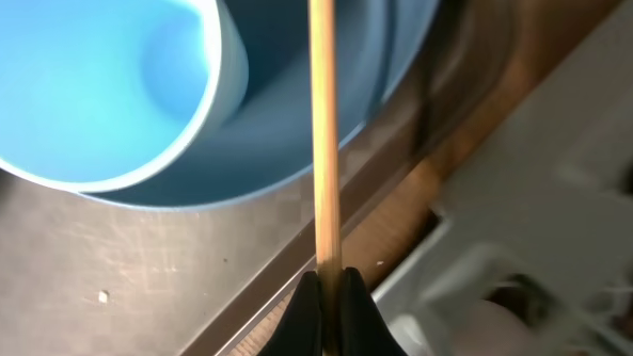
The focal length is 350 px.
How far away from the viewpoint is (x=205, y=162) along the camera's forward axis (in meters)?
0.15

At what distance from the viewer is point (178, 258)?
187 millimetres

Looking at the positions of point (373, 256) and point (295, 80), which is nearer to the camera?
point (295, 80)

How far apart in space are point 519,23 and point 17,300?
301 millimetres

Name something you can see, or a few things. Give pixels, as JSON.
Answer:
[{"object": "large blue plate", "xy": [393, 79]}, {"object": "small light blue cup", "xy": [99, 79]}, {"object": "thin wooden chopstick", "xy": [323, 122]}]

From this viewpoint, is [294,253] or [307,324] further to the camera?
[294,253]

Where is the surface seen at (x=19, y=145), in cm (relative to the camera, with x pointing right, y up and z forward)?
(-7.7, 0.8, 9.0)

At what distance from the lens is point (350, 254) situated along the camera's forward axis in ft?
0.61

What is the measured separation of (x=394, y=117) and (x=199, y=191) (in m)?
0.10

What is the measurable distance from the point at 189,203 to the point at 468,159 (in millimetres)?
134

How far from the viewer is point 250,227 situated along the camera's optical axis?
183 mm

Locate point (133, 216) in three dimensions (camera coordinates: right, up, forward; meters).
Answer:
(-0.096, -0.021, 0.183)

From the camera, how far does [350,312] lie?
69 mm

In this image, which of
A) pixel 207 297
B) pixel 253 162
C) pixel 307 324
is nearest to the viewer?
pixel 307 324

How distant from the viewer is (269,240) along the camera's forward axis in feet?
0.61

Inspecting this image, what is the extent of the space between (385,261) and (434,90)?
0.303 ft

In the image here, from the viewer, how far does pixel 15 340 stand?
198 millimetres

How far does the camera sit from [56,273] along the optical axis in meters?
0.19
